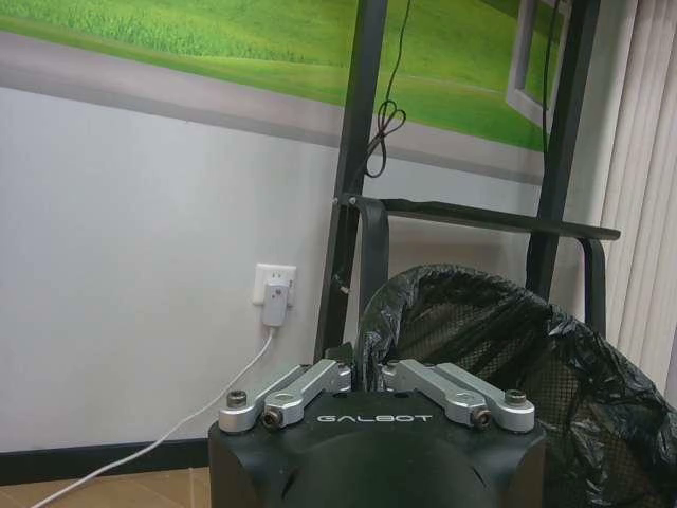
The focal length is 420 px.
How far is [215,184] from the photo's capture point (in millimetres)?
803

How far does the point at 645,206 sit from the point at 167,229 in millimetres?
1113

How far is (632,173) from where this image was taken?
3.218 ft

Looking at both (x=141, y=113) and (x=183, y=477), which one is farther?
(x=183, y=477)

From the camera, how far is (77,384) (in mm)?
766

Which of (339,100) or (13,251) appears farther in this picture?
(339,100)

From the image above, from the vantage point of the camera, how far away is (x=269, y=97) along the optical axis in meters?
0.81

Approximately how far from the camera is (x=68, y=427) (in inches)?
30.30

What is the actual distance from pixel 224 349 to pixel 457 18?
0.89m

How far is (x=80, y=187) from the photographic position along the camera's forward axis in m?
0.72

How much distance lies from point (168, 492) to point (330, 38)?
943mm

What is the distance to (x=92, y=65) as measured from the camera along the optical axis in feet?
2.32

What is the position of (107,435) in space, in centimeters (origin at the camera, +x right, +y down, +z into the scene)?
(-45.0, 34.2, 79.5)

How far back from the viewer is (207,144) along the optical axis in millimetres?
788

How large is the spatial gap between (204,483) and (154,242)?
48.0 cm

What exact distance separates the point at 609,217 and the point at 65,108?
1157mm

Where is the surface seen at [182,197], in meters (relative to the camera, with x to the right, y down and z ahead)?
(-0.299, -0.117, 0.786)

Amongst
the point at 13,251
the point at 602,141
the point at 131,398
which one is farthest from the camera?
the point at 602,141

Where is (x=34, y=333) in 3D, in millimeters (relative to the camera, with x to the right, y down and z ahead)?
(-544, 134, 731)

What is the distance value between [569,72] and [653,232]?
1.501 ft

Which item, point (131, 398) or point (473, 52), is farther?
point (473, 52)

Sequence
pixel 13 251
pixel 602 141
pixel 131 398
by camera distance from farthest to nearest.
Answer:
1. pixel 602 141
2. pixel 131 398
3. pixel 13 251

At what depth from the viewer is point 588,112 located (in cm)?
99.8
